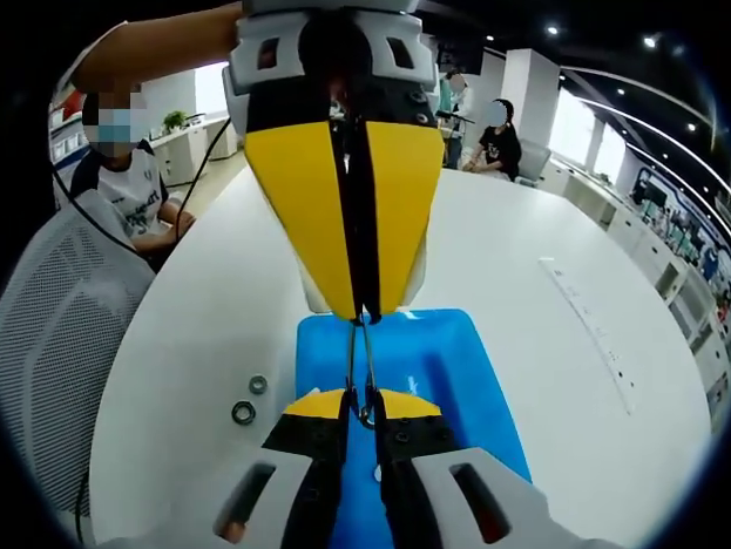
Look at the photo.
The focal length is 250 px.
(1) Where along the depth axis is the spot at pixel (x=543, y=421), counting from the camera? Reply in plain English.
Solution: The depth of the spot at pixel (x=543, y=421) is 14.7 centimetres.
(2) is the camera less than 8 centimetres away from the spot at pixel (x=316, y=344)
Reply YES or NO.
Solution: NO
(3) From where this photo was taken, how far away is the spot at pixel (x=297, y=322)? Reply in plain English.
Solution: The camera sees the spot at pixel (x=297, y=322) at a depth of 21.8 centimetres.
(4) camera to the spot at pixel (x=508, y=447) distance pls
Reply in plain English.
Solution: Seen from the camera, the spot at pixel (x=508, y=447) lies at a depth of 10.0 centimetres.
